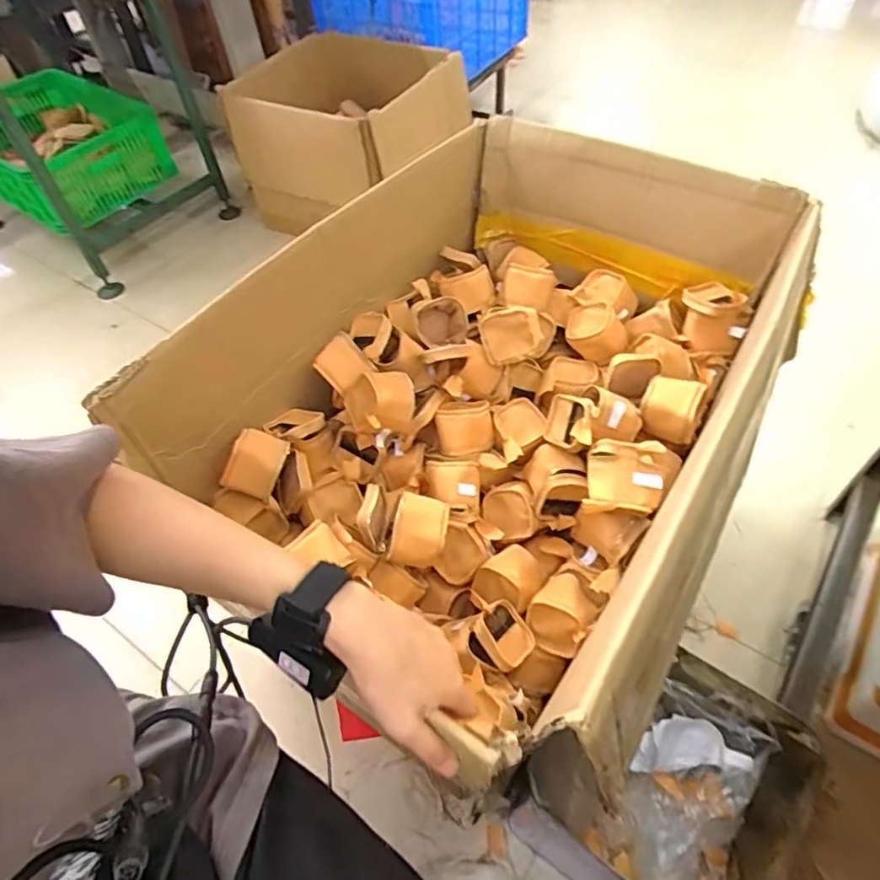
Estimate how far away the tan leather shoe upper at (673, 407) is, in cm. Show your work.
Edge pixels: (685, 379), (669, 444)
Physical span ≈ 8.8 cm
Apparent span = √((685 − 669)² + (444 − 379)²) = 67 px
Focal length ≈ 580 px
Distance from the camera = focal length × physical span ÷ apparent span = 580 × 8.8 ÷ 67 = 76.2 cm
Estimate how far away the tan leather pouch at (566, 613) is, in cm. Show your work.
Edge pixels: (584, 576), (541, 647)
Physical span ≈ 10.5 cm
Apparent span = √((584 − 541)² + (647 − 576)²) = 83 px
Distance from the camera = focal length × physical span ÷ apparent span = 580 × 10.5 ÷ 83 = 73.4 cm
